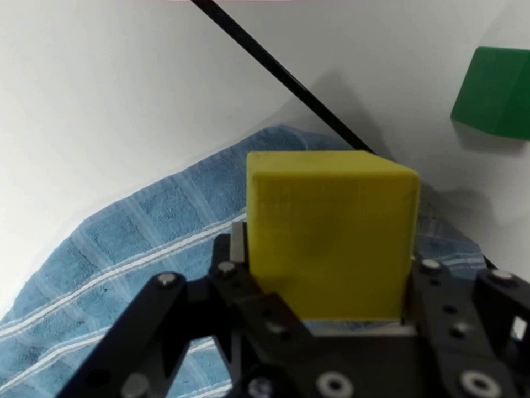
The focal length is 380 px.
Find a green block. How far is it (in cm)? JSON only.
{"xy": [519, 94], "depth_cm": 22.2}
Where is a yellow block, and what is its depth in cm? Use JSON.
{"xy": [334, 238], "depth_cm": 12.1}
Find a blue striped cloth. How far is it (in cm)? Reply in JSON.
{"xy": [121, 265], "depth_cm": 32.8}
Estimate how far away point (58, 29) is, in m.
0.254
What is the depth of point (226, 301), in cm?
10.8
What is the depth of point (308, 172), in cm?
11.7
